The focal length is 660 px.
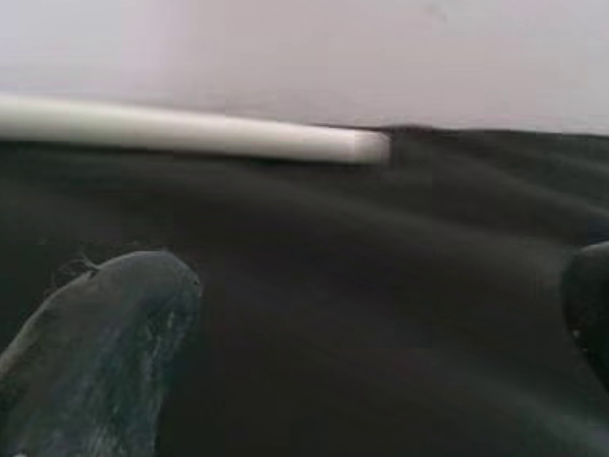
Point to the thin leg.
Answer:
(136,125)

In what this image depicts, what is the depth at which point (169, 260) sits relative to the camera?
95 mm

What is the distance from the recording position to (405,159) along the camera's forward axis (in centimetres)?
56.3

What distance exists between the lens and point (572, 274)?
3.71 inches

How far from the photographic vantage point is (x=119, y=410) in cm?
7.3

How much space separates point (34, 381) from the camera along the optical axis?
0.210 feet

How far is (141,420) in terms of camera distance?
7.9cm

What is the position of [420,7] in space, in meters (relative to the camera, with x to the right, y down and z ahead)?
(0.109, -0.208, 0.605)

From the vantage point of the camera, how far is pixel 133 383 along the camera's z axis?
7.6 cm

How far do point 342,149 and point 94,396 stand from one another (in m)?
0.482

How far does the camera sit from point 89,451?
0.066 metres

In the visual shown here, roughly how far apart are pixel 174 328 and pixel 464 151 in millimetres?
539

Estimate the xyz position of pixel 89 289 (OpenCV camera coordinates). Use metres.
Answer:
(-0.026, 0.007, 0.080)
